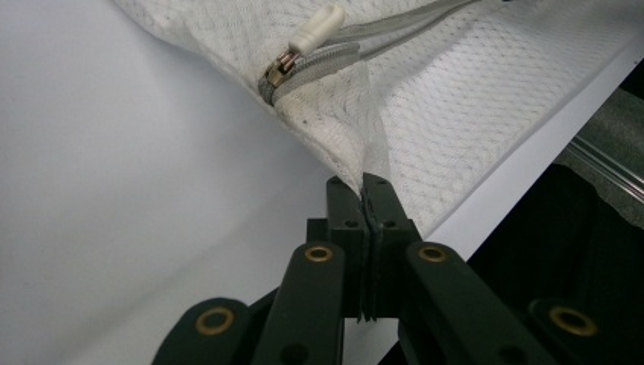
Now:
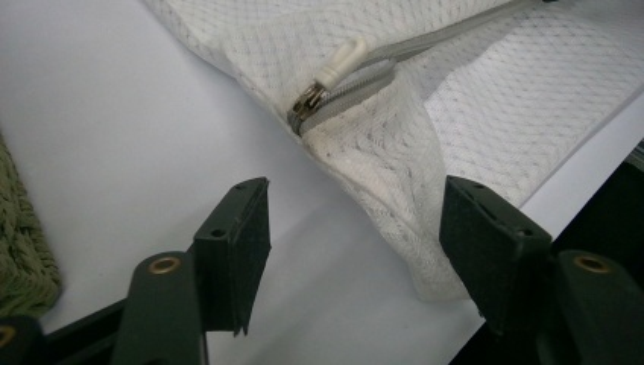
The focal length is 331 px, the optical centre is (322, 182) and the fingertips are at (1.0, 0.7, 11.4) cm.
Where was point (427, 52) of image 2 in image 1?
[380, 55]
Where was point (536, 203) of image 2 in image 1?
[468, 206]
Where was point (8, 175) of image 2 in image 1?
out of view
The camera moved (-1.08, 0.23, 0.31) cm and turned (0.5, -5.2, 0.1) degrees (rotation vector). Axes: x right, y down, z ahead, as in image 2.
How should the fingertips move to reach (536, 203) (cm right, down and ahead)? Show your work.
In image 1: (468, 206)
Lens distortion: small
Without the rotation = (468, 206) rotated by (-0.5, 5.2, -0.1) degrees = (506, 210)
Shift in x = 506 - 536 = -30 px
Pixels from centre = 506 - 322 = 184 px
Depth = (focal length * move right - pixels from centre * move ahead) / shift = (331 * (-1.08) - 184 * 0.31) / (-30) = (-357.48 - 57.04) / (-30) = -414.52 / (-30) = 13.8 cm
Right of the camera = (x - centre x) * depth / focal length = (536 - 322) * 13.8 / 331 = 8.9 cm
Down from the camera = (y - centre y) * depth / focal length = (203 - 182) * 13.8 / 331 = 0.9 cm
From the fingertips = (right, down, depth) - fingertips = (8.9, 0.9, 13.8) - (1.0, 0.7, 11.4) = (7.9, 0.2, 2.4) cm
Between the fingers? no
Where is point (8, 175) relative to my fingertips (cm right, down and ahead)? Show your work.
In image 1: out of view, so can't triangulate
Estimated depth ≈ 12.6 cm
Right of the camera ≈ -12.1 cm
Down from the camera ≈ -0.3 cm
From the fingertips = (right, down, depth) - fingertips = (-12.1, -0.3, 12.6) - (1.0, 0.7, 11.4) = (-13.1, -1.0, 1.2) cm
Between the fingers? no
